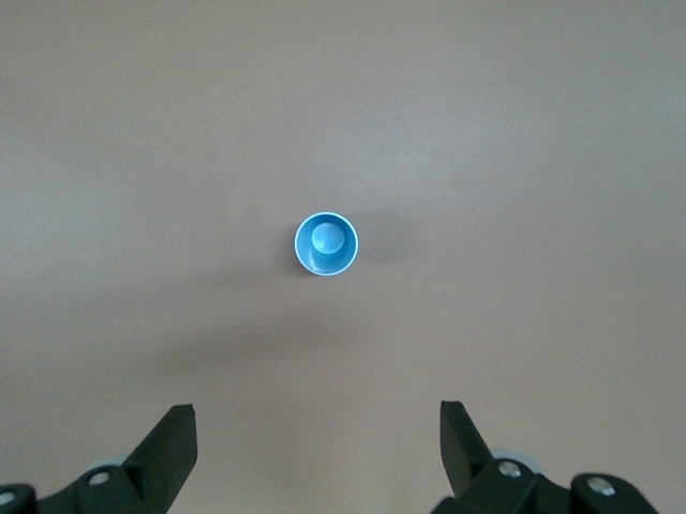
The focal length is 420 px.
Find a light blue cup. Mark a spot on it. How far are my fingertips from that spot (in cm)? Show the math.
Where the fingertips would meet: at (318, 409), depth ≈ 16.4 cm
Light blue cup: at (327, 243), depth ≈ 60.8 cm
Ahead = object depth - fingertip depth = 60.8 - 16.4 = 44.4 cm
Right of the fingertips ≈ -1.6 cm
Down from the fingertips ≈ -8.2 cm
Distance = sqrt(ahead^2 + right^2 + down^2) = sqrt(44.4^2 + (-1.6)^2 + (-8.2)^2) = 45.2 cm
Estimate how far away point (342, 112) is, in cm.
58.6
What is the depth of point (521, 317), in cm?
62.7
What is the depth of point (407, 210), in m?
0.605
